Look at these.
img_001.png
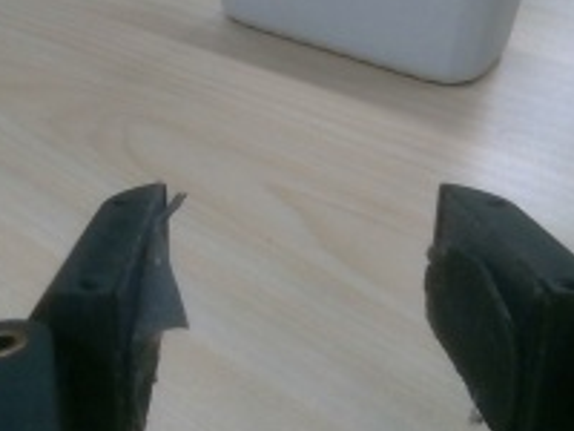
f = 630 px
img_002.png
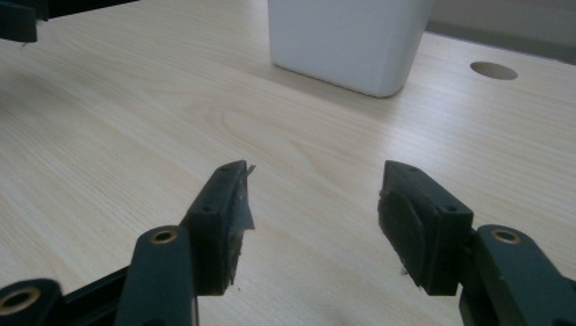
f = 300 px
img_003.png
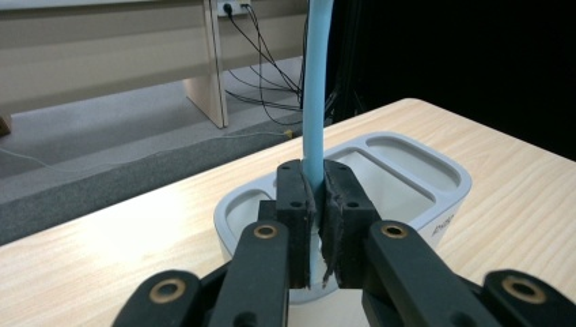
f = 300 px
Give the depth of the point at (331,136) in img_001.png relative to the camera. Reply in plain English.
The camera's distance to the point at (331,136) in img_001.png comes out to 25.3 cm.
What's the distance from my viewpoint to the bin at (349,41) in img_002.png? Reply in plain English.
The bin at (349,41) in img_002.png lies at roughly 25.4 cm from the camera.
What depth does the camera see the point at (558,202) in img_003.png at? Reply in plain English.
The point at (558,202) in img_003.png appears at a camera distance of 32.6 cm.
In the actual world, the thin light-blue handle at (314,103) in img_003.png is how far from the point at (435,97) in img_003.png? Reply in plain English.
The vector from the thin light-blue handle at (314,103) in img_003.png to the point at (435,97) in img_003.png has a length of 119.3 cm.
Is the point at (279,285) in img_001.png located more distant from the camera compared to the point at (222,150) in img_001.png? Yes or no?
no
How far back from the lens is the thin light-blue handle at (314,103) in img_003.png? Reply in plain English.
By my estimate, the thin light-blue handle at (314,103) in img_003.png is 9.1 cm from the camera.
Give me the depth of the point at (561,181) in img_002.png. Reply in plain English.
Measured from the camera, the point at (561,181) in img_002.png is 19.8 cm away.
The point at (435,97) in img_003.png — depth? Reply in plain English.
The depth at the point at (435,97) in img_003.png is 112.1 cm.
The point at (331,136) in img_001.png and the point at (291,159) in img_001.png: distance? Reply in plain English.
A string stretched from the point at (331,136) in img_001.png to the point at (291,159) in img_001.png would measure 2.3 cm.
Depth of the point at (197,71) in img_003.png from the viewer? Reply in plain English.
From where the picture was taken, the point at (197,71) in img_003.png is about 147.4 cm away.
